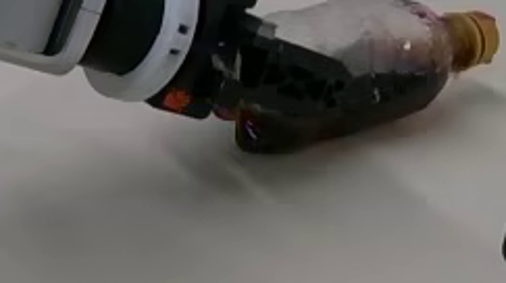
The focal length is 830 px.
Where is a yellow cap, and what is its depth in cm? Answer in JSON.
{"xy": [473, 30], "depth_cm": 41.2}
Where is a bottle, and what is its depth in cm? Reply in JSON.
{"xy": [390, 40], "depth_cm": 37.6}
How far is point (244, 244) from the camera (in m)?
0.32
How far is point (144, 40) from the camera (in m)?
0.30
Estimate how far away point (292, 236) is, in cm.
32.7
